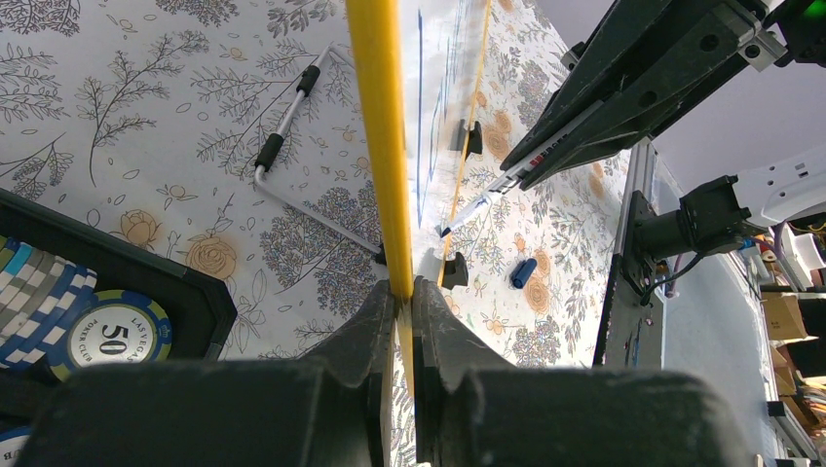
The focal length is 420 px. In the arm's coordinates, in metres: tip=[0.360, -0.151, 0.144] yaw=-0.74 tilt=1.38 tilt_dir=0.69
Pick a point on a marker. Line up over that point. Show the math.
Marker: at (511, 177)
Spot straight below the gripper: (273, 349)
Gap right in the image ≈ 0.086 m
Gap up in the image ≈ 0.092 m
Image right, in the arm's axes = (cos(yaw), sin(yaw)) = (cos(-0.74), sin(-0.74)) = (0.738, -0.674)
Image up, in the arm's axes = (-sin(yaw), cos(yaw)) = (0.674, 0.738)
Move = gap right × image right + gap up × image up = 0.086 × (0.738, -0.674) + 0.092 × (0.674, 0.738) = (0.125, 0.010) m
New position = tip + move = (0.360, -0.151) + (0.125, 0.010) = (0.485, -0.141) m
Distance to move = √(0.125² + 0.010²) = 0.125 m
Lined up before moving (within 0.02 m)? 0.125 ≥ 0.02, so no
